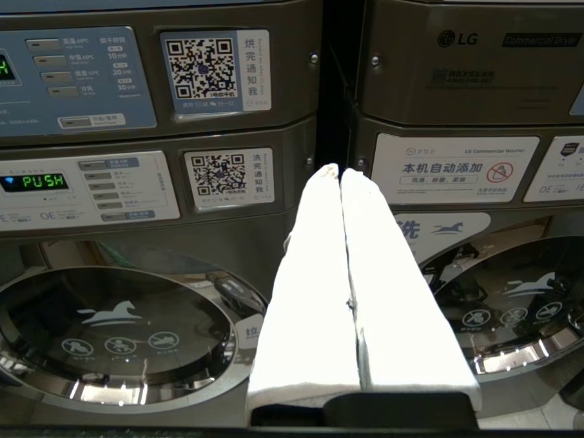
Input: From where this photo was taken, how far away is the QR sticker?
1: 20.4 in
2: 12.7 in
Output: 1
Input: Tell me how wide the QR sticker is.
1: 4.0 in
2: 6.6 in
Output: 1
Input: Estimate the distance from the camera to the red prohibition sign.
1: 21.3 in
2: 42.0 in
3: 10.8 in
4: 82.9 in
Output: 1
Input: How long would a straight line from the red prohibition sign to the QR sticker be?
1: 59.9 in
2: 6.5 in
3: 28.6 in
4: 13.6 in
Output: 4
